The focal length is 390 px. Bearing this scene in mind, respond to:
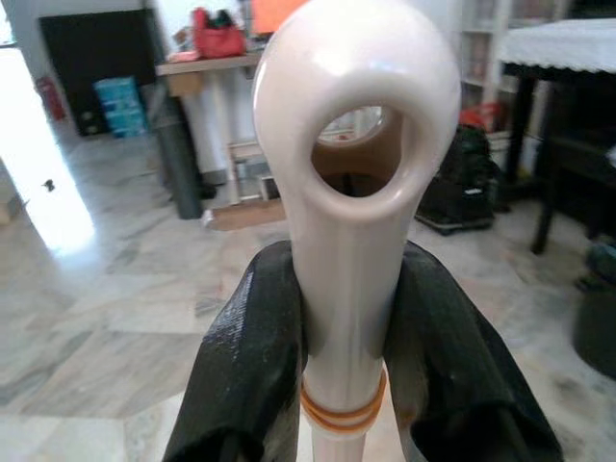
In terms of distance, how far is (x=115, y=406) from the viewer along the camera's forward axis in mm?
1025

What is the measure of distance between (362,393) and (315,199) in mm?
60

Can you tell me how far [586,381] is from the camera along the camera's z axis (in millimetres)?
999

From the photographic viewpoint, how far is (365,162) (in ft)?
0.23

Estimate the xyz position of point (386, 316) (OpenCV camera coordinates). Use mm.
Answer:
(15, 17, 81)

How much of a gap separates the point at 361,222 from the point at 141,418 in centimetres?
113.6

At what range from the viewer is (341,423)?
10.5 cm

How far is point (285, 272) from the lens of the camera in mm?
79

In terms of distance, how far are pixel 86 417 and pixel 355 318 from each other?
3.910ft

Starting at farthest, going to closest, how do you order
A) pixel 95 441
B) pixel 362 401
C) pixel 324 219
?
pixel 95 441
pixel 362 401
pixel 324 219

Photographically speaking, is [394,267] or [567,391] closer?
[394,267]

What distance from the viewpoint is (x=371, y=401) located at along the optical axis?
10.3 centimetres

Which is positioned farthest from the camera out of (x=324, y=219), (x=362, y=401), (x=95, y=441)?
(x=95, y=441)

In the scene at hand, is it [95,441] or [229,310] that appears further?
[95,441]

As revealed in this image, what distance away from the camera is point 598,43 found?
115.0 cm

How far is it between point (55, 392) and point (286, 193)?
1.31 metres

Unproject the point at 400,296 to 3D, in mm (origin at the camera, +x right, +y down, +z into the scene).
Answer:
(17, 13, 76)

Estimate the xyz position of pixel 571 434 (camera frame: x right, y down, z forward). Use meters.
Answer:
(0.588, 0.461, 0.893)

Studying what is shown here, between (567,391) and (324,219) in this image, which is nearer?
(324,219)

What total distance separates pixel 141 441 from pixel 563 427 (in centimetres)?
99.1

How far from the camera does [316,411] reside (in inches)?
4.12

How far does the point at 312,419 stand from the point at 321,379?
0.072 feet

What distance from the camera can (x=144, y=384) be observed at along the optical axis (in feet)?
3.54
